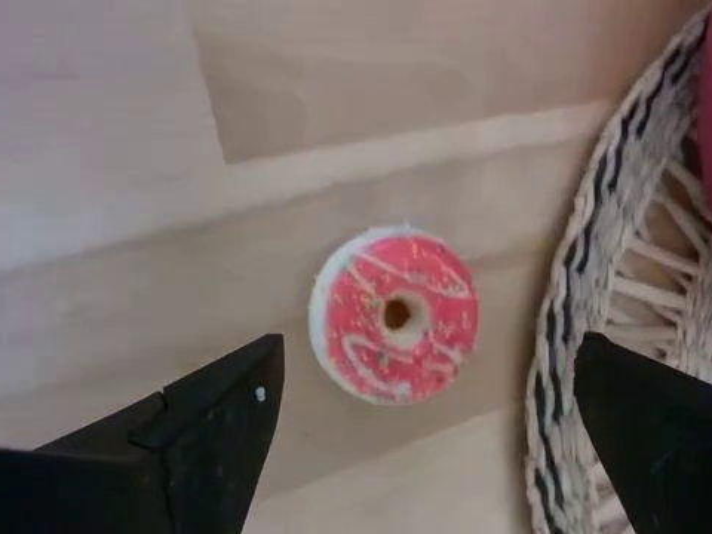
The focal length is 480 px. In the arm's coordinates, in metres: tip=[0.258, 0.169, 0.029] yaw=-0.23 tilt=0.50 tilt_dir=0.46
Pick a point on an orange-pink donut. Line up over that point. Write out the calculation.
Orange-pink donut: pixel (392, 306)
Where the gripper would land: (381, 342)
Error right in the image ≈ 0.003 m
Error up in the image ≈ 0.009 m
Image right, in the arm's axes = (cos(yaw), sin(yaw)) = (cos(-0.23), sin(-0.23)) = (0.974, -0.228)
Image up, in the arm's axes = (-sin(yaw), cos(yaw)) = (0.228, 0.974)
Move = error right × image right + error up × image up = 0.003 × (0.974, -0.228) + 0.009 × (0.228, 0.974) = (0.005, 0.008) m
Goal = tip + move = (0.258, 0.169) + (0.005, 0.008) = (0.263, 0.177) m
Length of the move = √(0.005² + 0.008²) = 0.009 m
Lined up to begin with (within 0.02 m)? 0.009 < 0.02, so yes
